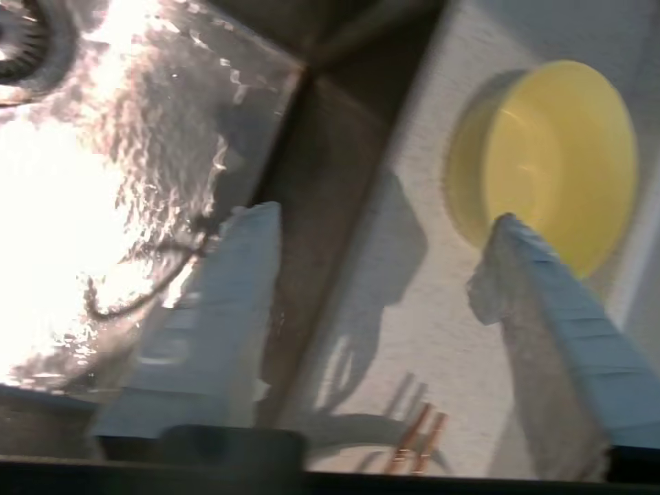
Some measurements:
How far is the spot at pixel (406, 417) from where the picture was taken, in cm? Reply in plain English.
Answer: The range from the camera to the spot at pixel (406, 417) is 27.5 centimeters.
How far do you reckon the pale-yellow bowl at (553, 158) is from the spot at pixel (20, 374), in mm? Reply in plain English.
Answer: A string stretched from the pale-yellow bowl at (553, 158) to the spot at pixel (20, 374) would measure 462 millimeters.
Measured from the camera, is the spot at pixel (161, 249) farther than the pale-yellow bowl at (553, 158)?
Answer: Yes.
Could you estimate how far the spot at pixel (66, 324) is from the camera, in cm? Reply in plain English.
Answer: The camera is separated from the spot at pixel (66, 324) by 40.0 centimeters.
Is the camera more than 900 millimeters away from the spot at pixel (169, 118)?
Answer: No.
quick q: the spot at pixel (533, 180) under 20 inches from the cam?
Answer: Yes.
